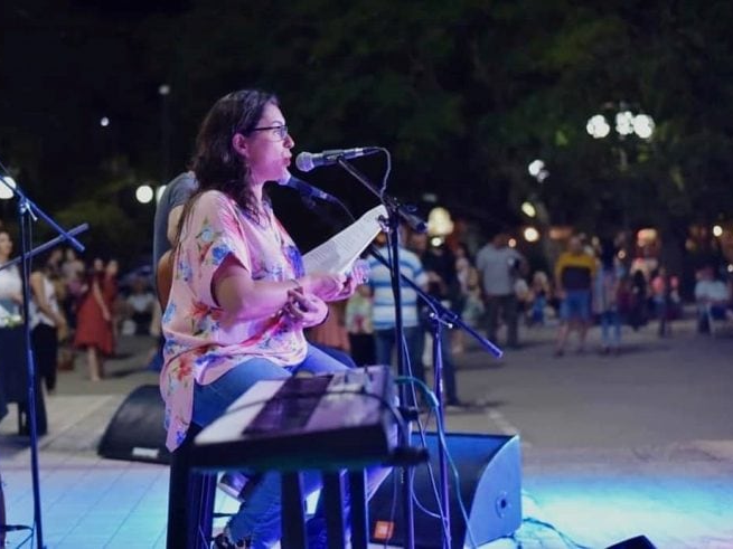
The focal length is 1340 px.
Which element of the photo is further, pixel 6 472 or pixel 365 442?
pixel 6 472

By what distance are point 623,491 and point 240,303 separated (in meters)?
4.46

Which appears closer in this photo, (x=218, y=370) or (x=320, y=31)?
(x=218, y=370)

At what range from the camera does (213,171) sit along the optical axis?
183 inches

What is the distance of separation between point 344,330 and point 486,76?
12.4m

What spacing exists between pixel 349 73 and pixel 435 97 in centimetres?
162

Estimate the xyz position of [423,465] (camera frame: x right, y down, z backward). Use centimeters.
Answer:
(28, 92, -647)

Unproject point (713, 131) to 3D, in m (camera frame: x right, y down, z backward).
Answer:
(5.43, -2.24, -21.06)

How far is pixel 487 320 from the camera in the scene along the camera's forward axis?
1984 cm

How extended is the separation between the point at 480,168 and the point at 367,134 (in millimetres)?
8417

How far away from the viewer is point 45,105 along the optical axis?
28999 mm

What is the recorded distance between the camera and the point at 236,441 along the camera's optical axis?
131 inches

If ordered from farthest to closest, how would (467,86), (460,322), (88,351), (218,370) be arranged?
1. (467,86)
2. (88,351)
3. (460,322)
4. (218,370)

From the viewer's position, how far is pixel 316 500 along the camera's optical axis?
5.50 m

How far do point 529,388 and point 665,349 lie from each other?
5.05 metres

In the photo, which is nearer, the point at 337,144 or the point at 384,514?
the point at 384,514

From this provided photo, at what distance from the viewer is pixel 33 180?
29.2m

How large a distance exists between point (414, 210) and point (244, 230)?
991mm

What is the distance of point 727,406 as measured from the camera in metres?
12.2

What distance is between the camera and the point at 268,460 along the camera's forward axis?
3.34m

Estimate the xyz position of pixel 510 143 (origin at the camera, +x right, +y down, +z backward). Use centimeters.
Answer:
(265, -240, -2461)

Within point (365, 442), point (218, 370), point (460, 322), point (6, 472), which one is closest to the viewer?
point (365, 442)

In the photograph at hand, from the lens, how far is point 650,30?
21.5 meters
